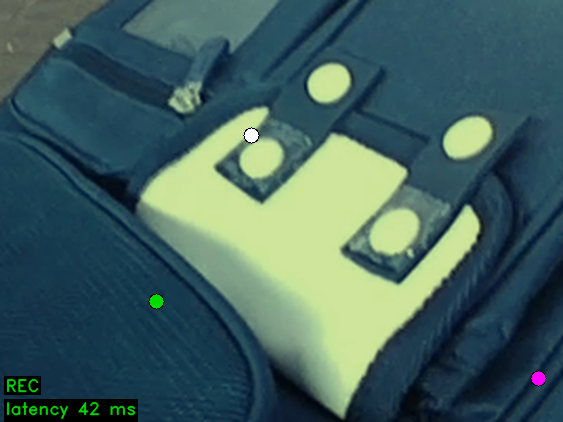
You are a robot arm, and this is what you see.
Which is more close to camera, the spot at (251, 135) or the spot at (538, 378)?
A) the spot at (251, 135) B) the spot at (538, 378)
B
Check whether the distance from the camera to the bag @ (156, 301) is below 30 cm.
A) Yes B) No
A
